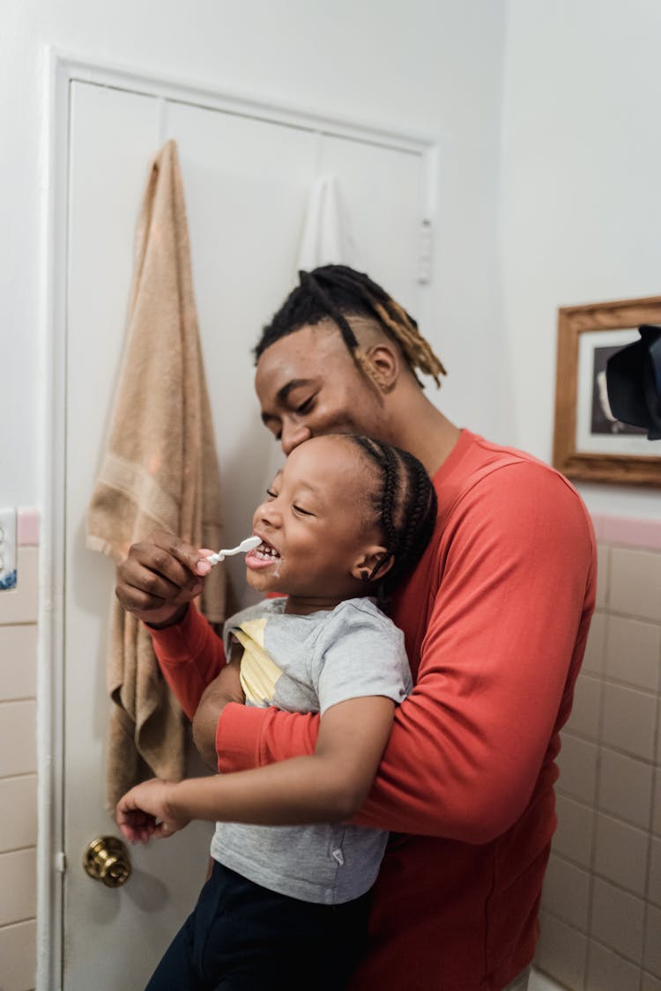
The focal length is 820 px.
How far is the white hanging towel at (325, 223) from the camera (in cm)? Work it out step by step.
Endpoints: (324, 176), (324, 266)
True span ≈ 17.1 cm
Span in pixels = 266 − 176 = 90 px
Depth = focal length × true span ÷ span in pixels = 820 × 17.1 ÷ 90 = 155.8 cm
